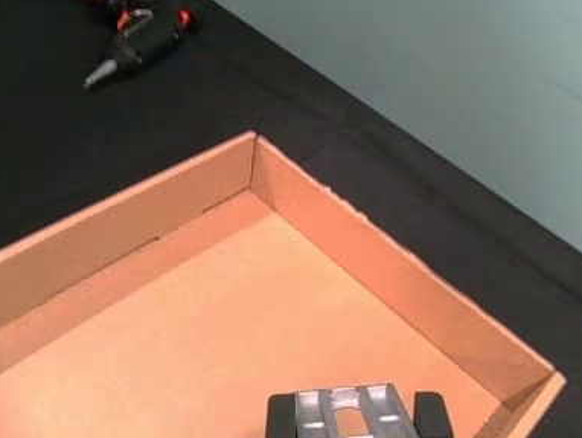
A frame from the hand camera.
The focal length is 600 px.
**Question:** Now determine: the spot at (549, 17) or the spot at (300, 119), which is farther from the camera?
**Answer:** the spot at (549, 17)

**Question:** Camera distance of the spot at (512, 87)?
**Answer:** 65.0 centimeters

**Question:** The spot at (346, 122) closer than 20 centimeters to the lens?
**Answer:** no

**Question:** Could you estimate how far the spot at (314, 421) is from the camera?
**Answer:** 15.0 centimeters

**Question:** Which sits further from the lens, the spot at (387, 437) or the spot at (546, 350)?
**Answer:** the spot at (546, 350)

